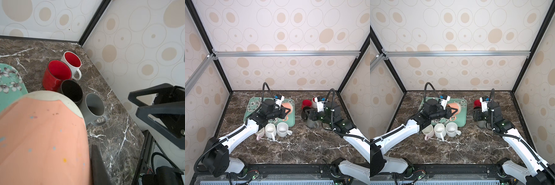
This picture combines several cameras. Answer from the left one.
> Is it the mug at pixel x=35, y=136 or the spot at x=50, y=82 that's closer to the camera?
The mug at pixel x=35, y=136
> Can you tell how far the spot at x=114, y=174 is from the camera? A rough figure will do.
Approximately 38 cm
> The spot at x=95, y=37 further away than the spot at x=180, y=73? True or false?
True
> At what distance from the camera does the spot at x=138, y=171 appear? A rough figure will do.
Approximately 46 cm
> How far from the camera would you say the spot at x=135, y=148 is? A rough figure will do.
Approximately 52 cm
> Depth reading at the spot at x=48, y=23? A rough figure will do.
Approximately 50 cm
